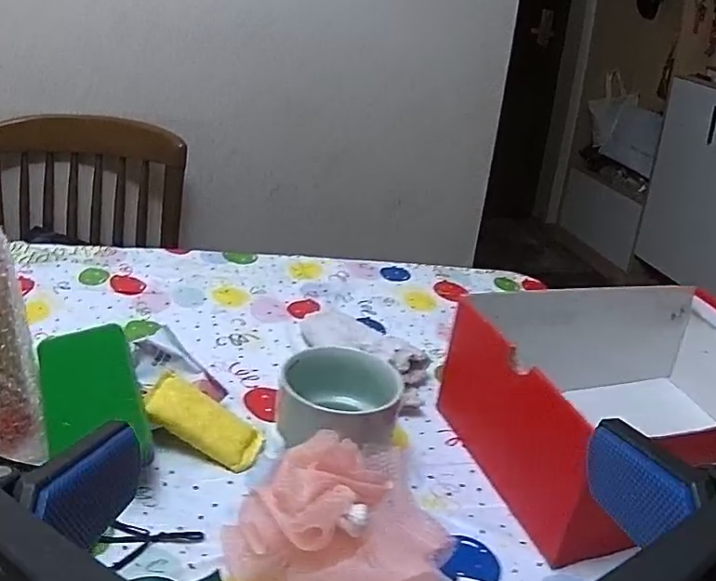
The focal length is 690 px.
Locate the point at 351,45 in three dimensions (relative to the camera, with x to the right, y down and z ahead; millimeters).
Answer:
(-14, -518, 1412)

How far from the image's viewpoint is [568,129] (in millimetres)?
3224

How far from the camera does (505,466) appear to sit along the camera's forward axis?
0.487m

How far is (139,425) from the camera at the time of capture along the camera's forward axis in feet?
1.455

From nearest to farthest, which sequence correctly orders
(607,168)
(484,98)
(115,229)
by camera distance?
1. (115,229)
2. (484,98)
3. (607,168)

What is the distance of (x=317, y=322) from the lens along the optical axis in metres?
0.671

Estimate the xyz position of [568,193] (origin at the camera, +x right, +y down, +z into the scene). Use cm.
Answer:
(103.7, -47.2, 330.8)

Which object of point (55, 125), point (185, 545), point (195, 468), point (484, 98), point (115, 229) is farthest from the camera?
point (484, 98)

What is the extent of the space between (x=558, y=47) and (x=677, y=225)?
115.3 centimetres

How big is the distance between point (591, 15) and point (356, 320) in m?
2.846

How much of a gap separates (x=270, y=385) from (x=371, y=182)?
102.2 centimetres

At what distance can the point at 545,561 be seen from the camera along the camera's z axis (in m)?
0.432

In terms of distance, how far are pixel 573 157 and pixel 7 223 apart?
8.783ft

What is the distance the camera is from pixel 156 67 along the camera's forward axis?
1.322 m

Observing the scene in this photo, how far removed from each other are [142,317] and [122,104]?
0.824m

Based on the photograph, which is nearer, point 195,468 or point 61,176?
point 195,468

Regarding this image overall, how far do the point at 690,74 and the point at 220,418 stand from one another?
2675 mm

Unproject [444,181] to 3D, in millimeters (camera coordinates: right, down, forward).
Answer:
(203, -253, 1607)

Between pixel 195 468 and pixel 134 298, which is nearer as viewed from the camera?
pixel 195 468

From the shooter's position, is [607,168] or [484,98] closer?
[484,98]

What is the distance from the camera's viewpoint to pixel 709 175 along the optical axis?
93.13 inches

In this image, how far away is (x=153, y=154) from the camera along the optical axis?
4.293 ft

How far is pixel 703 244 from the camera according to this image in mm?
2408
